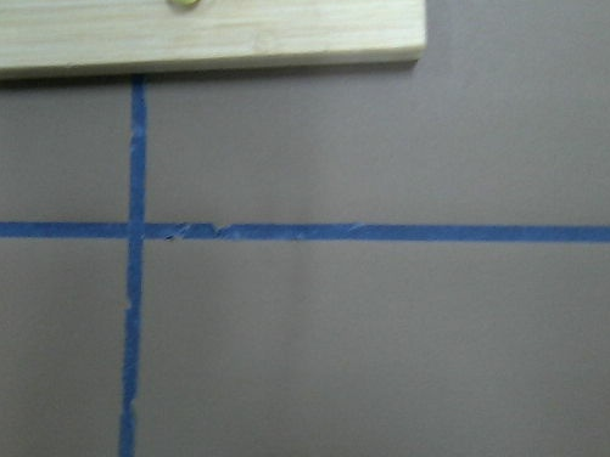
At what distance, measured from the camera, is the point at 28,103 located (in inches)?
13.71

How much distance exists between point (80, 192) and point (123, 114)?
55 millimetres

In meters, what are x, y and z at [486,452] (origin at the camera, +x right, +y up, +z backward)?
(0.106, -0.132, -0.333)

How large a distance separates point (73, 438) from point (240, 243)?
6.12 inches

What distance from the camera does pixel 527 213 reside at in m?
0.345

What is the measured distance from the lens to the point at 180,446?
33.1cm

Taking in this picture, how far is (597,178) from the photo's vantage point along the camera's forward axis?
1.137 ft

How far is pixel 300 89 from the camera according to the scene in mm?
350

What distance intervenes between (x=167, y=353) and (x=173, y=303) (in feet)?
0.100

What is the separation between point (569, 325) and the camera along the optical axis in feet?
1.114

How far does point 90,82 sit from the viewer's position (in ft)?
1.146

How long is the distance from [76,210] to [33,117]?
66mm

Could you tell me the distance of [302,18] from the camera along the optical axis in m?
0.338

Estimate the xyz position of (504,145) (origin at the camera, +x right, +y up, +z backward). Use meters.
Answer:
(0.120, 0.050, -0.348)

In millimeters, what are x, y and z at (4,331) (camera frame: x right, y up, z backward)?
(-185, -63, -336)

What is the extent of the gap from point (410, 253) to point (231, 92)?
0.148m

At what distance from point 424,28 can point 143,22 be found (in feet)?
0.551

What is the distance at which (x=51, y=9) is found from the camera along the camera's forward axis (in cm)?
33.9
